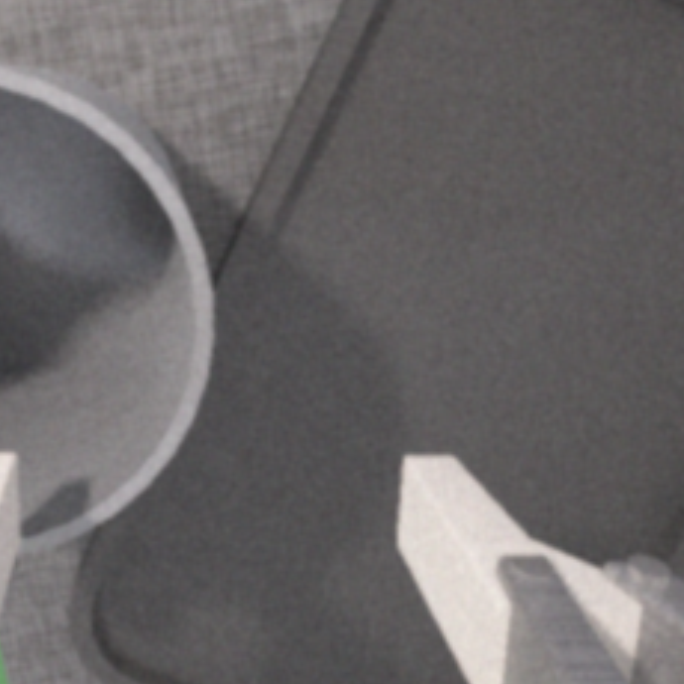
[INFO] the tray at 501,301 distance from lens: 25 cm
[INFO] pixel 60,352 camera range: 22 cm
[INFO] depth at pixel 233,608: 27 cm
